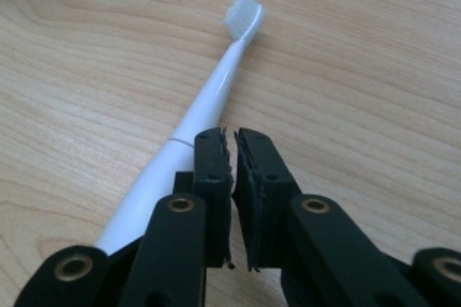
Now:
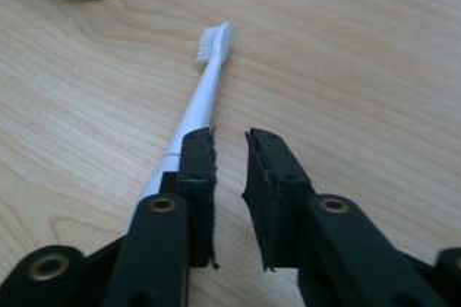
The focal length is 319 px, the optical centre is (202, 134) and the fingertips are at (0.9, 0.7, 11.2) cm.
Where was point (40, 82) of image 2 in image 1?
out of view
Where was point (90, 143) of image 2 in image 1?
[30, 126]
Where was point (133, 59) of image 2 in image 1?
[77, 39]
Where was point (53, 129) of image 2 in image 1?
out of view
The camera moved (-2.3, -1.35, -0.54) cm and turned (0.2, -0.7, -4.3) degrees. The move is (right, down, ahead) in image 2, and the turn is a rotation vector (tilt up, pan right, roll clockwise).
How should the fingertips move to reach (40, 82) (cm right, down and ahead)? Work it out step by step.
In image 1: out of view, so can't triangulate
Depth by eye ≈ 16.9 cm
Right of the camera = (x − centre x) × depth ÷ focal length = (40 − 202) × 16.9 ÷ 319 = -8.6 cm
Down from the camera = (y − centre y) × depth ÷ focal length = (82 − 134) × 16.9 ÷ 319 = -2.8 cm
Offset = (right, down, depth) − fingertips = (-8.6, -2.8, 16.9) − (0.9, 0.7, 11.2) = (-9.5, -3.5, 5.7) cm
Is that point where the fingertips would close? no
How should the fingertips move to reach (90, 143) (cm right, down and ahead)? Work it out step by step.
In image 1: (30, 126)
Lens distortion: small
Without the rotation = (30, 126) rotated by (-0.2, 0.7, 4.3) degrees = (36, 115)
Shift in x = 36 − 90 = -54 px
Pixels from centre = 36 − 202 = -166 px
Depth = (focal length × move right − pixels from centre × move ahead) ÷ shift = (319 × (-2.3) − (-166) × (-0.54)) ÷ (-54) = (-733.7 − 89.64) ÷ (-54) = -823.34 ÷ (-54) = 15.2 cm
Right of the camera = (x − centre x) × depth ÷ focal length = (90 − 202) × 15.2 ÷ 319 = -5.3 cm
Down from the camera = (y − centre y) × depth ÷ focal length = (143 − 134) × 15.2 ÷ 319 = 0.4 cm
Offset = (right, down, depth) − fingertips = (-5.3, 0.4, 15.2) − (0.9, 0.7, 11.2) = (-6.2, -0.3, 4.0) cm
Is that point where the fingertips would close? no
